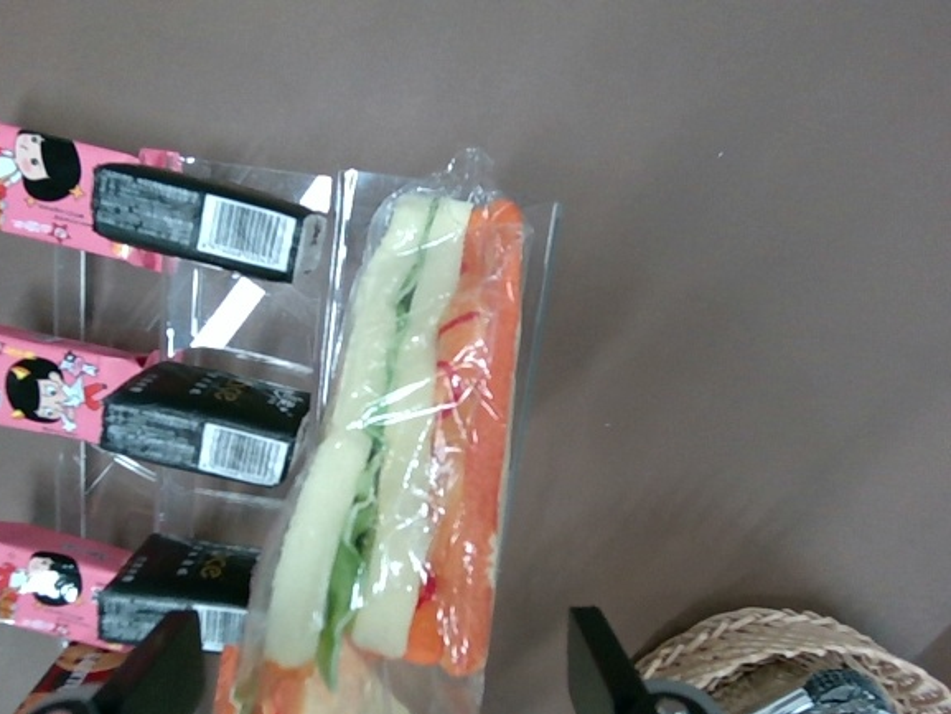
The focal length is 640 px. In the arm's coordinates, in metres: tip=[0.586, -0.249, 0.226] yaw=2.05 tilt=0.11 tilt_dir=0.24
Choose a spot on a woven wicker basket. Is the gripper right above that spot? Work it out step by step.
Woven wicker basket: at (722, 650)
Spot straight below the gripper: (391, 614)
Error right in the picture ≈ 0.175 m
Error up in the picture ≈ -0.152 m
Picture right, in the arm's axes = (cos(yaw), sin(yaw)) = (cos(2.05), sin(2.05)) = (-0.461, 0.887)
Picture up, in the arm's axes = (-sin(yaw), cos(yaw)) = (-0.887, -0.461)
Move = error right × picture right + error up × picture up = 0.175 × (-0.461, 0.887) + (-0.152) × (-0.887, -0.461) = (0.054, 0.225) m
New position = tip + move = (0.586, -0.249) + (0.054, 0.225) = (0.640, -0.024) m
Length of the move = √(0.054² + 0.225²) = 0.231 m
Lined up (within 0.02 m)? 0.231 ≥ 0.02, so no
